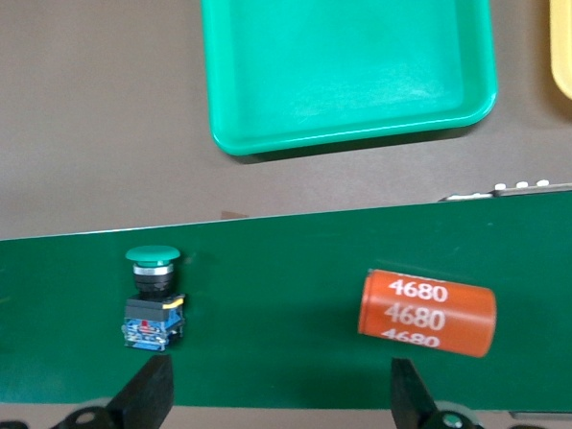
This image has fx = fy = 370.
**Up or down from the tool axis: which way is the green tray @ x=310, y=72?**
Up

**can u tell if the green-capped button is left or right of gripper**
Left

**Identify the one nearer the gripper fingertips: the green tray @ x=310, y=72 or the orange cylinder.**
The orange cylinder

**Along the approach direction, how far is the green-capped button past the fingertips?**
About 13.2 cm

